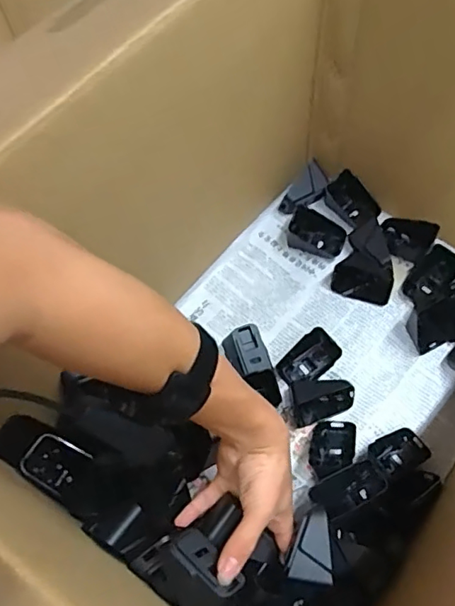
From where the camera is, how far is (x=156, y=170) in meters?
0.539

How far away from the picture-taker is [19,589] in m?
0.239

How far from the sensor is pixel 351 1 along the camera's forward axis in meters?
0.566

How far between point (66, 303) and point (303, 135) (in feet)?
1.552

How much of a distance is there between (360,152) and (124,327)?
46.8 cm

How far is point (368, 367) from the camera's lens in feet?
2.072

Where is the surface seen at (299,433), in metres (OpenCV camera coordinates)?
(0.083, 0.150, 0.597)

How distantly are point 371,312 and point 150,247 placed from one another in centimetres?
27.8

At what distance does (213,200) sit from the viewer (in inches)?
25.11

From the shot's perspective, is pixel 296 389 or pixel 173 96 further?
pixel 296 389

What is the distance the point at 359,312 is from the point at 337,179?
18.6 centimetres

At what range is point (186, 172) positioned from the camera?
57.8 cm

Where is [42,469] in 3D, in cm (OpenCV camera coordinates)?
(-16.8, 15.6, 50.2)

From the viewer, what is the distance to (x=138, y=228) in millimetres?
561

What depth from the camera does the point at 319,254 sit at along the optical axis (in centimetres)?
71.3

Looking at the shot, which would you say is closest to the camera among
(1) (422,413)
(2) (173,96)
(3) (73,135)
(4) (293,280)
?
(3) (73,135)

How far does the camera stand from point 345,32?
23.42 inches

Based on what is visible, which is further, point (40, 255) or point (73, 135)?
point (73, 135)

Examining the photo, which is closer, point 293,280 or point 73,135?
point 73,135

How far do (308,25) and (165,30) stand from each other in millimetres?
206

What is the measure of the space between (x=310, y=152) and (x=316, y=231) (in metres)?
0.097

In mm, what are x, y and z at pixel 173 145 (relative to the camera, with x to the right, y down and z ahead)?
(-46, -141, 539)

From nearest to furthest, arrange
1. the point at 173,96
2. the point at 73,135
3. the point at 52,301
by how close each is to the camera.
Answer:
the point at 52,301 < the point at 73,135 < the point at 173,96
